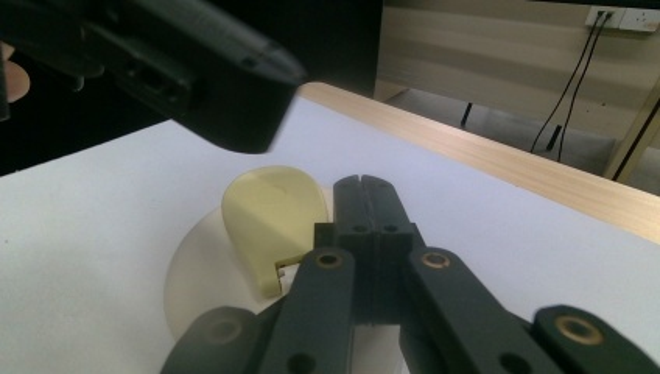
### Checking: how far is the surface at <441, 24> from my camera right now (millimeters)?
Somewhere near 1353 millimetres.

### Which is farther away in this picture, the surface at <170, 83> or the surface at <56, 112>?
Farther: the surface at <56, 112>

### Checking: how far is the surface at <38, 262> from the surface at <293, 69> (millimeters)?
I'd say 301 millimetres.

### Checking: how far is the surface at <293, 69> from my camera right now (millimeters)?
It's about 76 millimetres away.

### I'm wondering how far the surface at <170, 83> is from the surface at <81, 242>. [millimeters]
I'd say 277 millimetres.

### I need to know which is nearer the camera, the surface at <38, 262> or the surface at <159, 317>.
It looks like the surface at <159, 317> is nearer.

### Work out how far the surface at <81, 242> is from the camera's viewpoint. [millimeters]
Maybe 278 millimetres.

